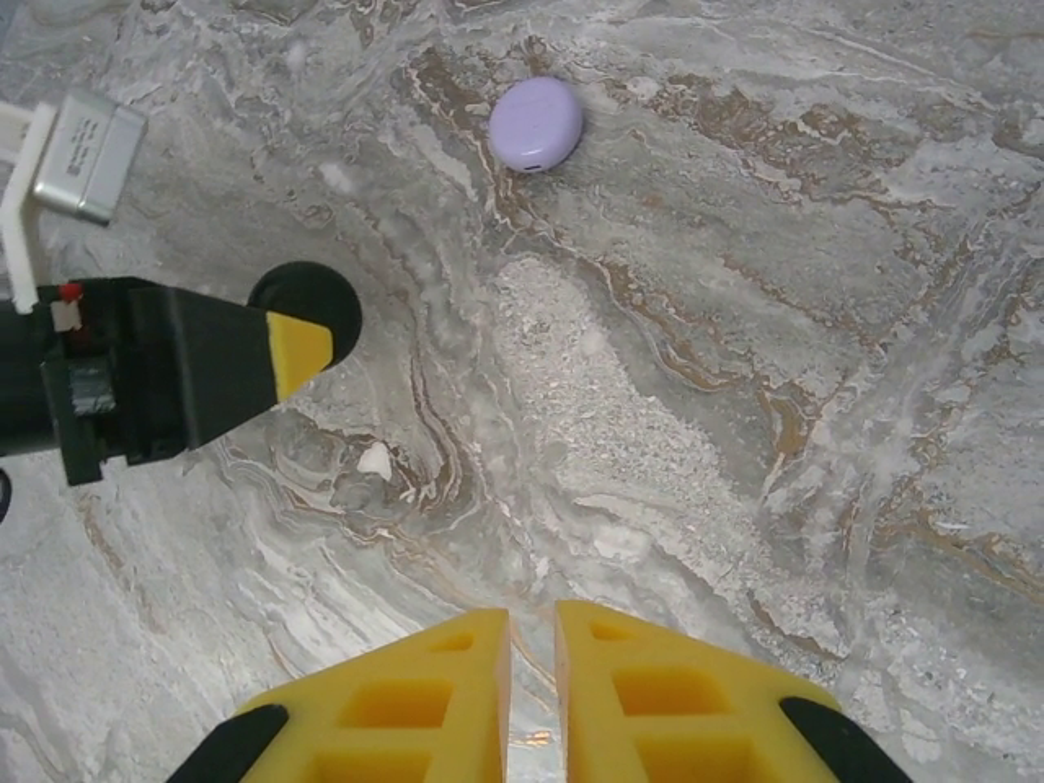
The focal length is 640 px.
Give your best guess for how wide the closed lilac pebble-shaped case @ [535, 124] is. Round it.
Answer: 5 cm
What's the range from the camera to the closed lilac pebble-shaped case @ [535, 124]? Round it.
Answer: 32 cm
